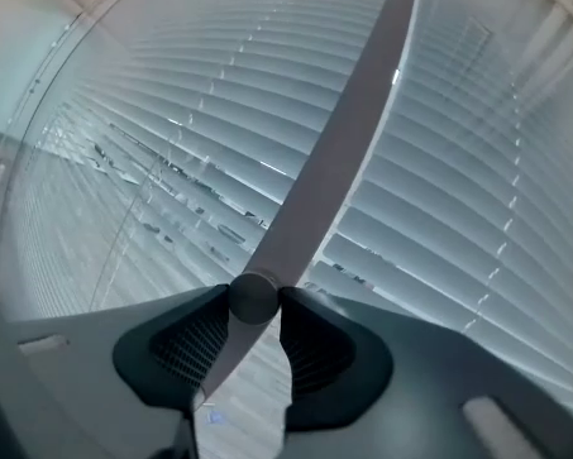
Find the distance between the spot at pixel [201, 72] and the camera. About 17.0 cm from the camera.
What's the distance to the spot at pixel [235, 209] from the camera position? 15.6 cm from the camera.
Tell me how far it is between the wand knob near [252, 297] and the spot at pixel [235, 209]. ~7.8 cm
What's the as-the-crow-flies distance from the spot at pixel [375, 162] to the spot at pixel [201, 72]? I get 22.1 cm.
Estimate the distance from the camera to the wand knob near [252, 297]. Maybe 10.8 cm.
Is the spot at pixel [304, 304] located more distant from the camera compared to the spot at pixel [375, 162]? no
How far is the spot at pixel [256, 297] from where the picture was taken? Around 10.8 cm.
